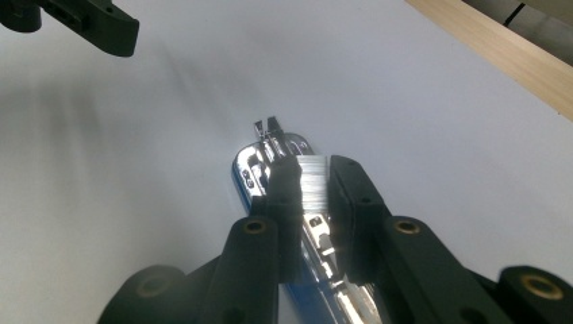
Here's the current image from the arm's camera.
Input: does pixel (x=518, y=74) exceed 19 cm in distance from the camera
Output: yes
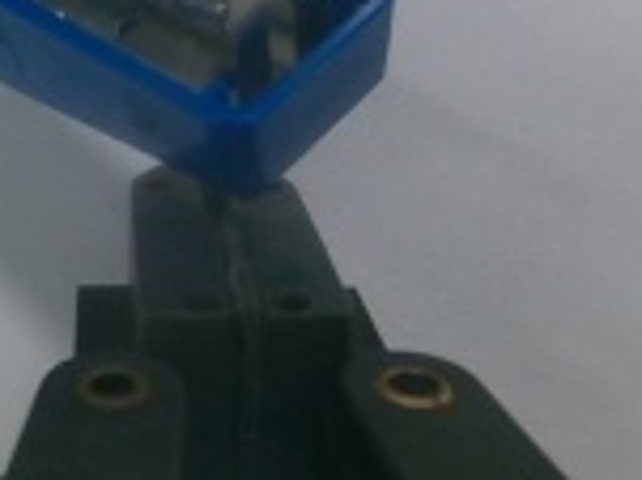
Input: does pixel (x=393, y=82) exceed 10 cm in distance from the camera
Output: yes
